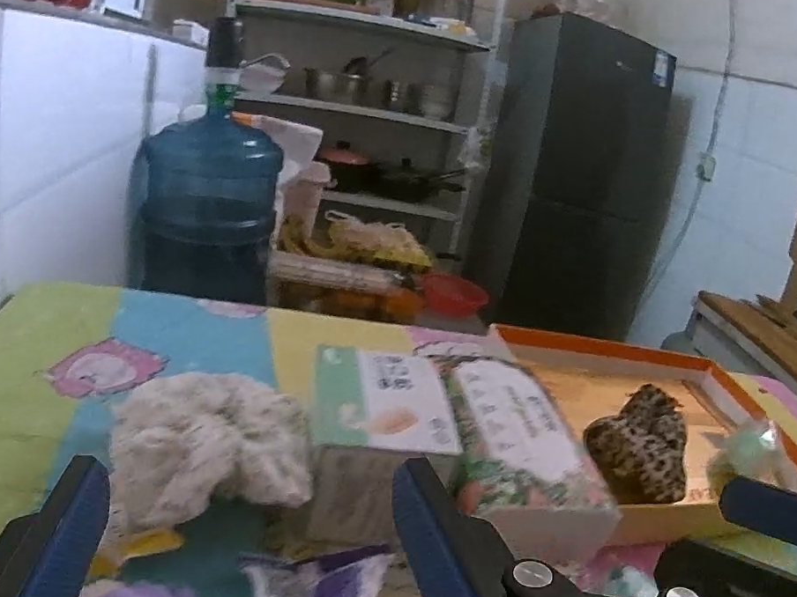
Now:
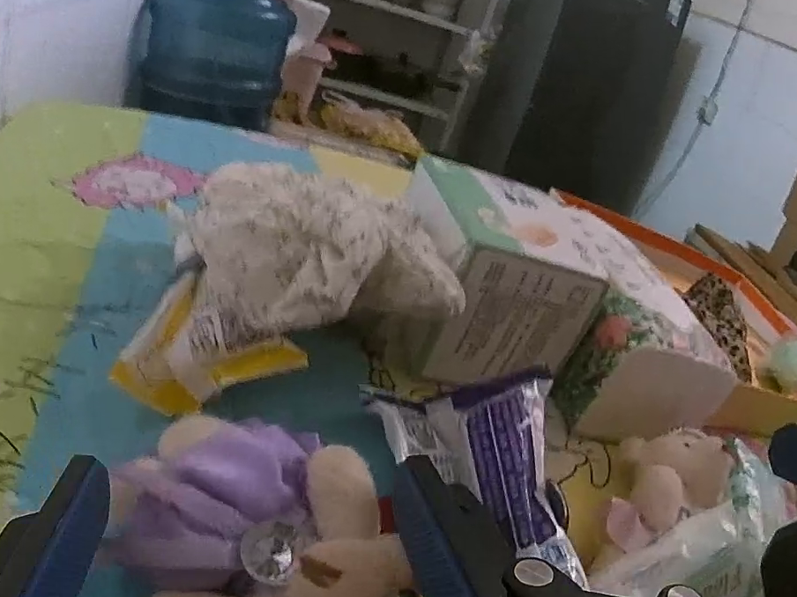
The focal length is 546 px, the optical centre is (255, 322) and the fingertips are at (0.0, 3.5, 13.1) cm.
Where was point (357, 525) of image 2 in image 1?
out of view
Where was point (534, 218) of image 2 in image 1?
[398, 402]
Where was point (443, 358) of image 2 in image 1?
[321, 525]
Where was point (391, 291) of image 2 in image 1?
[244, 492]
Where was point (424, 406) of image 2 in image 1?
[296, 567]
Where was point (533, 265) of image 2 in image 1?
[380, 453]
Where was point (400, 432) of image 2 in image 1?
[260, 591]
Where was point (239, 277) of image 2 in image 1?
[129, 488]
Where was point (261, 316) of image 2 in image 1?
[143, 517]
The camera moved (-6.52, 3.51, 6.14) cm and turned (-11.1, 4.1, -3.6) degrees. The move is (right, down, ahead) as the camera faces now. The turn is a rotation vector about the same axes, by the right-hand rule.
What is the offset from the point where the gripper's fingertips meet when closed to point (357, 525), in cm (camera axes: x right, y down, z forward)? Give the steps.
In image 1: out of view, so can't triangulate
Estimated depth: about 11.4 cm
Right of the camera: about 2.3 cm
Down from the camera: about 4.5 cm
From the fingertips = (right, down, depth) - fingertips = (2.3, 4.5, 11.4) - (0.0, 3.5, 13.1) = (2.3, 1.0, -1.7) cm
If I closed now, would that point be between the fingertips? maybe
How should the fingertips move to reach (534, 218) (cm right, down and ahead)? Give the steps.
In image 1: (398, 402)
Lens distortion: too large to triangulate
Estimated depth: about 20.2 cm
Right of the camera: about 11.6 cm
Down from the camera: about -4.3 cm
From the fingertips = (right, down, depth) - fingertips = (11.6, -4.3, 20.2) - (0.0, 3.5, 13.1) = (11.6, -7.8, 7.1) cm
If I closed now, would that point be between the fingertips? no
